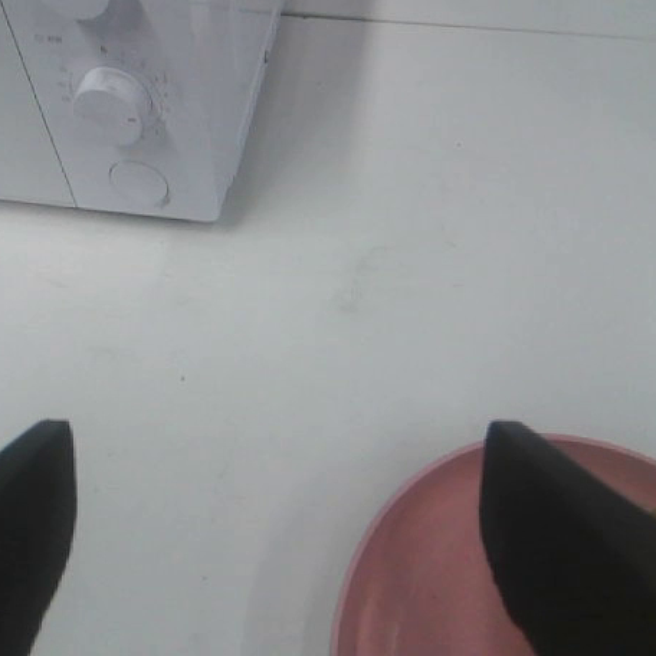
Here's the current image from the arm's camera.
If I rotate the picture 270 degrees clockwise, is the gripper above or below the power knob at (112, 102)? Above.
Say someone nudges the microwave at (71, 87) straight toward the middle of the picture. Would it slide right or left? Right.
